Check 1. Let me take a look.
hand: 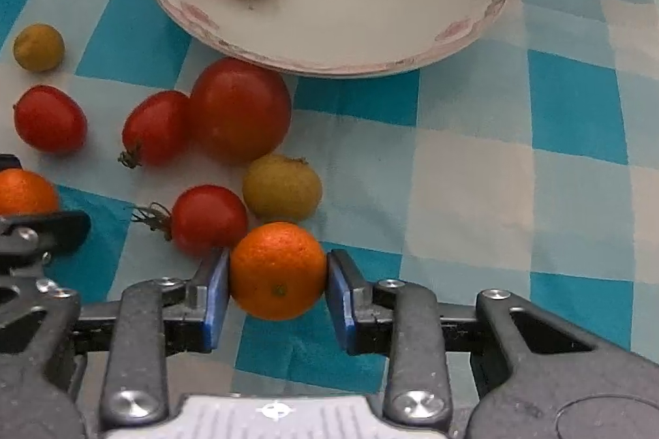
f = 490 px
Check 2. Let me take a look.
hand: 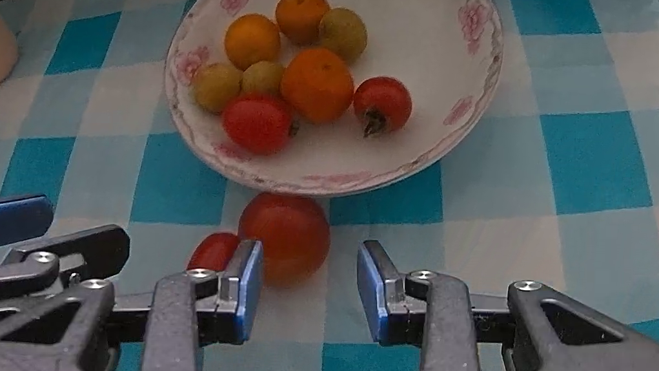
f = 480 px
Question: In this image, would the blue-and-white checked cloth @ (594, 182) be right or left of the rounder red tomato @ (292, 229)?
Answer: right

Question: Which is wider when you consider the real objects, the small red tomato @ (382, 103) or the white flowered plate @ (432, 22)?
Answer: the white flowered plate

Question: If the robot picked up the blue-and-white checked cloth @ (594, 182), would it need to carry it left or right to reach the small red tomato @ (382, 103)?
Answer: left

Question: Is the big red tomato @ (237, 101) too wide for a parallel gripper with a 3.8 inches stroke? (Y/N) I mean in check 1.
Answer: N

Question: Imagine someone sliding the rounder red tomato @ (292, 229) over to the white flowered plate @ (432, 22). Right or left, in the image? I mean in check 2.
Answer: right

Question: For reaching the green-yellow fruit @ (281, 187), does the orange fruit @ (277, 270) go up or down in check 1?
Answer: up

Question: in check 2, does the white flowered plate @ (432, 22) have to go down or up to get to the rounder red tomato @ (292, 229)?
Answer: down

